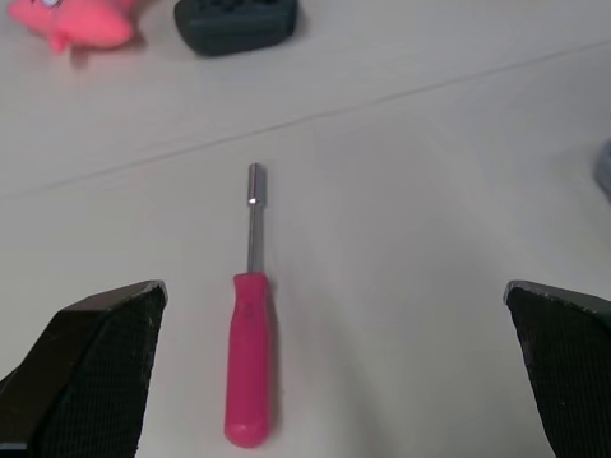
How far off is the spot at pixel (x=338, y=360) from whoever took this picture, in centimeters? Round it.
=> 23
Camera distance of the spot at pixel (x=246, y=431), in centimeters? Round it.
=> 20
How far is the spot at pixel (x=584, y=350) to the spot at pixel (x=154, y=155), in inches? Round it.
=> 12
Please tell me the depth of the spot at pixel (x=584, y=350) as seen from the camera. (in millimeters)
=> 76
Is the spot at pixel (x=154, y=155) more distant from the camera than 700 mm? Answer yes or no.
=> no
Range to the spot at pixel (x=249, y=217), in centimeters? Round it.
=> 29
